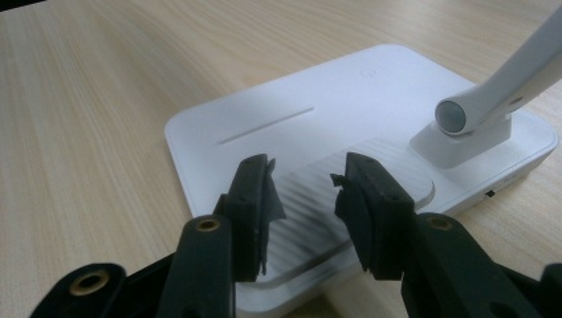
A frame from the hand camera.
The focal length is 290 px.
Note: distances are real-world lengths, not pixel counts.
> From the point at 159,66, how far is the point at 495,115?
I get 9 in.
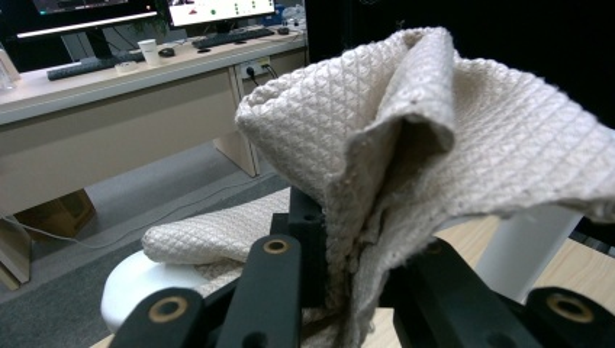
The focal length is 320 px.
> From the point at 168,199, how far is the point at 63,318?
I get 29 in.
